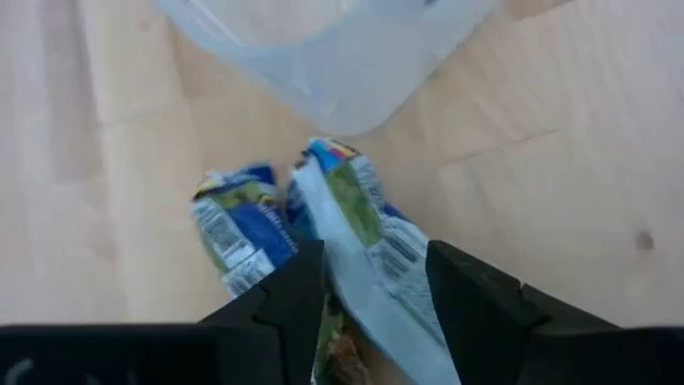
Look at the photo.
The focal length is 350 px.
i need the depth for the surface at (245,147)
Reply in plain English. That's 145 mm.
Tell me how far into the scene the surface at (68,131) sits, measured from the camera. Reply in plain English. It's roughly 165 mm from the lens.
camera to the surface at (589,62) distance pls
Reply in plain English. Maybe 125 mm.
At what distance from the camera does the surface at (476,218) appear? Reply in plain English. The depth is 124 mm.
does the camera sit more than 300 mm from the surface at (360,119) No
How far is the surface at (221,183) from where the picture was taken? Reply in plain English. That's 122 mm.
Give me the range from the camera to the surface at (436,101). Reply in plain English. Estimated at 133 mm.
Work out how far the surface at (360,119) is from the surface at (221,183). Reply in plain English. About 58 mm, straight-line.
